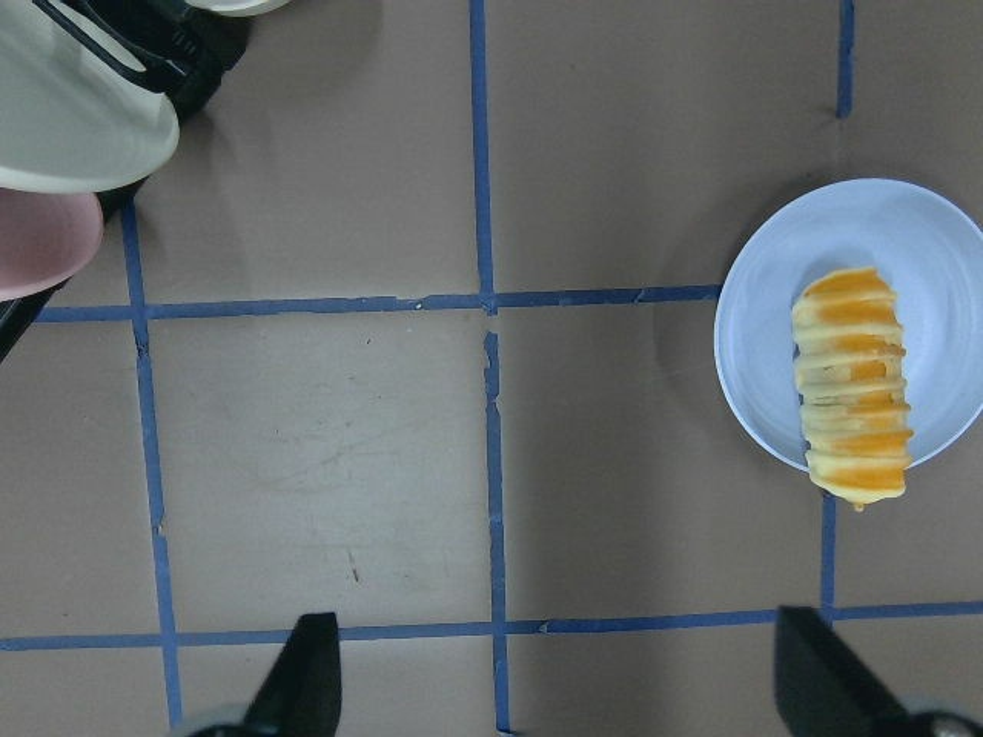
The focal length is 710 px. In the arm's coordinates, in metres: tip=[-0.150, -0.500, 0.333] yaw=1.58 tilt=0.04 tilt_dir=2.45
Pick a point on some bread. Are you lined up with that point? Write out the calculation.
Bread: at (857, 433)
Going straight down, the gripper lands at: (505, 411)
Offset right in the image ≈ 0.219 m
Offset up in the image ≈ -0.010 m
Image right, in the arm's axes = (cos(yaw), sin(yaw)) = (cos(1.58), sin(1.58)) = (-0.009, 1.000)
Image up, in the arm's axes = (-sin(yaw), cos(yaw)) = (-1.000, -0.009)
Move = offset right * image right + offset up * image up = 0.219 * (-0.009, 1.000) + (-0.010) * (-1.000, -0.009) = (0.008, 0.219) m
Target = tip + move = (-0.150, -0.500) + (0.008, 0.219) = (-0.142, -0.281) m
Distance to move = sqrt(0.008^2 + 0.219^2) = 0.219 m
Lined up (within 0.02 m)? 0.219 >= 0.02, so no
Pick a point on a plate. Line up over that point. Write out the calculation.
Plate: at (893, 226)
Going straight down, the gripper lands at: (505, 411)
Offset right in the image ≈ 0.264 m
Offset up in the image ≈ 0.123 m
Image right, in the arm's axes = (cos(yaw), sin(yaw)) = (cos(1.58), sin(1.58)) = (-0.009, 1.000)
Image up, in the arm's axes = (-sin(yaw), cos(yaw)) = (-1.000, -0.009)
Move = offset right * image right + offset up * image up = 0.264 * (-0.009, 1.000) + 0.123 * (-1.000, -0.009) = (-0.125, 0.263) m
Target = tip + move = (-0.150, -0.500) + (-0.125, 0.263) = (-0.275, -0.237) m
Distance to move = sqrt((-0.125)^2 + 0.263^2) = 0.291 m
Already lined up (within 0.02 m)? 0.291 >= 0.02, so no
